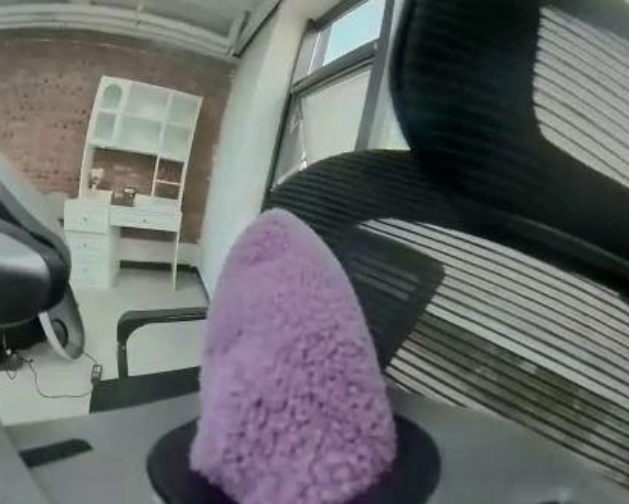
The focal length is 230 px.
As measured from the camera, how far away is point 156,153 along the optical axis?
1.891m

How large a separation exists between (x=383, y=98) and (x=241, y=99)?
4.646 ft

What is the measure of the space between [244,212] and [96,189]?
169.6 cm

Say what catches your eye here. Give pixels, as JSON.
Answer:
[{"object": "cloth", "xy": [297, 367]}, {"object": "mesh", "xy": [541, 322]}]

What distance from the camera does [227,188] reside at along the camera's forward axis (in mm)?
1747

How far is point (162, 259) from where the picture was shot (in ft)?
7.734

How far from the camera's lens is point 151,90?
1.667 metres

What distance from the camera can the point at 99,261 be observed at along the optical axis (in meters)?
1.491

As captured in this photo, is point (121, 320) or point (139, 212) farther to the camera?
point (139, 212)

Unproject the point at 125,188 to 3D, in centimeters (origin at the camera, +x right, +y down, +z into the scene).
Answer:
(-199.4, -70.1, 194.9)

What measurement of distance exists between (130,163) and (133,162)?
36 mm

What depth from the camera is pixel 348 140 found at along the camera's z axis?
4.142 ft

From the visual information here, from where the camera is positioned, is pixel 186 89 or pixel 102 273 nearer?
pixel 102 273

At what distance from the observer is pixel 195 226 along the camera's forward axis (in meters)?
2.552

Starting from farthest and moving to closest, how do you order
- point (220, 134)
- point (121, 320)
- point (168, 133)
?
point (220, 134) > point (168, 133) > point (121, 320)

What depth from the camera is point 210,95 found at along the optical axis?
2212 millimetres

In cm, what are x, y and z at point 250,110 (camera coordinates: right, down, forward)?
(-45.6, -104.8, 149.9)

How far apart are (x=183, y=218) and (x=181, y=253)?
1.404 ft
